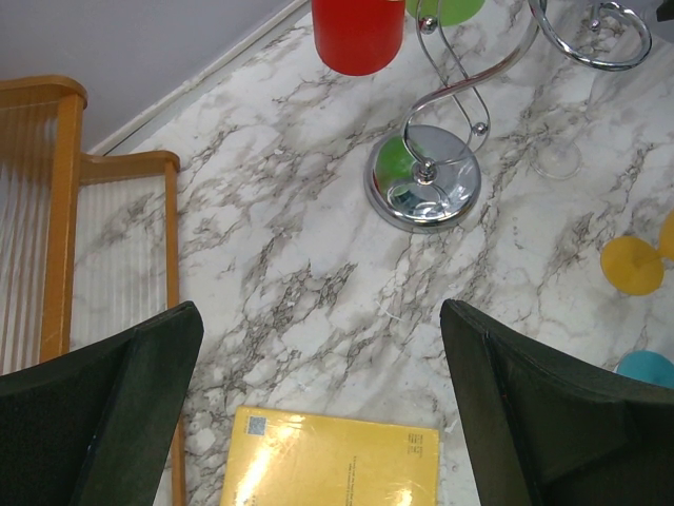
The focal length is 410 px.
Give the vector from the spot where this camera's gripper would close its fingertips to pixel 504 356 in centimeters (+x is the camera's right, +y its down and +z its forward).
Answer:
(4.5, 0.4, -5.4)

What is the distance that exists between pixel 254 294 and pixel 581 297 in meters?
0.388

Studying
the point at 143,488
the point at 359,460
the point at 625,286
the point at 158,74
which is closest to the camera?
the point at 143,488

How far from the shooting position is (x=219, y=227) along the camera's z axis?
0.516m

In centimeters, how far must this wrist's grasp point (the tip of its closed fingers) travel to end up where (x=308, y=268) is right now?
35.1

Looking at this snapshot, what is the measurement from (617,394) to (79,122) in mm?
454

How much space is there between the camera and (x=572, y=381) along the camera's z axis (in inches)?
2.97

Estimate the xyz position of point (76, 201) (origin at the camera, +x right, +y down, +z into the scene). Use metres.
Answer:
(-0.233, -0.050, 0.360)

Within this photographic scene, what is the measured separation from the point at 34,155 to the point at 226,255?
24.0cm

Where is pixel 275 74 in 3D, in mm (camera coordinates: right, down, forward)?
(-94, -263, 588)

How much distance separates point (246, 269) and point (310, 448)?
214 mm

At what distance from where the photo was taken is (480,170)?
539mm

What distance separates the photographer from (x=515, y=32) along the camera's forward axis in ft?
1.997

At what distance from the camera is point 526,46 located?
30.6cm

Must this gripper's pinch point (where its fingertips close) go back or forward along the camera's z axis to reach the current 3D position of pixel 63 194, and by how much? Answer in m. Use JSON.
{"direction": "forward", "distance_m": 0.206}

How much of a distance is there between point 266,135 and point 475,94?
0.966 ft

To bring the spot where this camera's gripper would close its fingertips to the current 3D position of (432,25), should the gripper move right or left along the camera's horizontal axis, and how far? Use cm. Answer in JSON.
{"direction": "right", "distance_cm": 7.9}

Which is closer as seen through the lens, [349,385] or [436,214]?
[349,385]

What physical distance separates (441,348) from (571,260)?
196 millimetres

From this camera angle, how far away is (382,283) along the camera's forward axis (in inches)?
19.40

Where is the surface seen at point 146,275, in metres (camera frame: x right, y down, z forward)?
(-0.234, 0.021, 0.496)

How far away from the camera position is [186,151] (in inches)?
21.64

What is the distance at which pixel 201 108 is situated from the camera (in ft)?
1.873

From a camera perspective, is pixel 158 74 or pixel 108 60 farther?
pixel 158 74

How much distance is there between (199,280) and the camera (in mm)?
494

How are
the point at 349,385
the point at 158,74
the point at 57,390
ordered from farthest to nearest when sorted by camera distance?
1. the point at 158,74
2. the point at 349,385
3. the point at 57,390

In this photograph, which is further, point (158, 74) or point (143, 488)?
point (158, 74)
